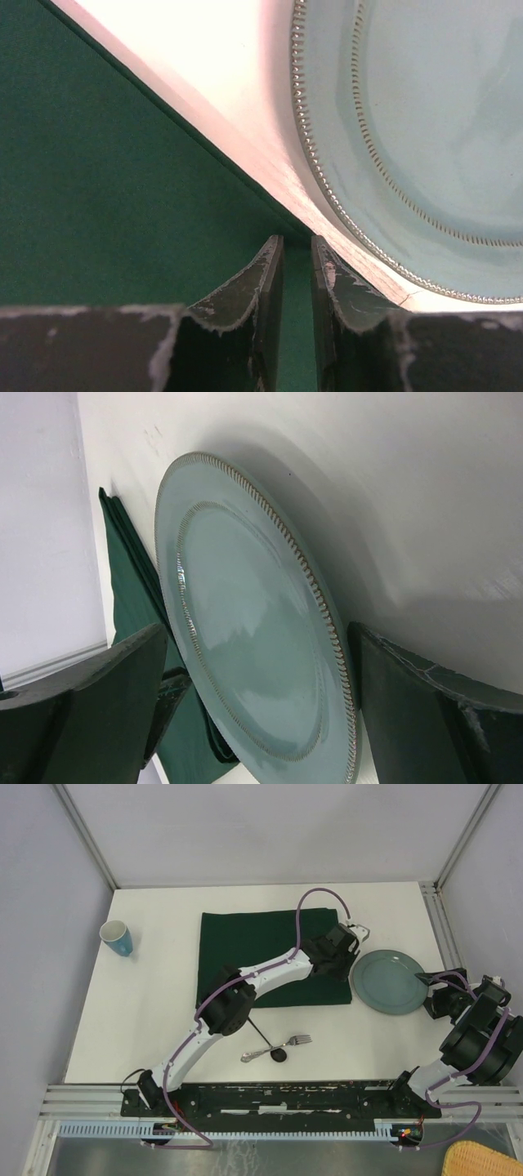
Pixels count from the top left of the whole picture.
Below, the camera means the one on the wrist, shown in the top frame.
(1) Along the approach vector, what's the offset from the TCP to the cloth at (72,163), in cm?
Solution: 1.9
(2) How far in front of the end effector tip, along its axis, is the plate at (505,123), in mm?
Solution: 54
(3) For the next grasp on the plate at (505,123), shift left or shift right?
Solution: right
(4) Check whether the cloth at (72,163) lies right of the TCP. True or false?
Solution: false
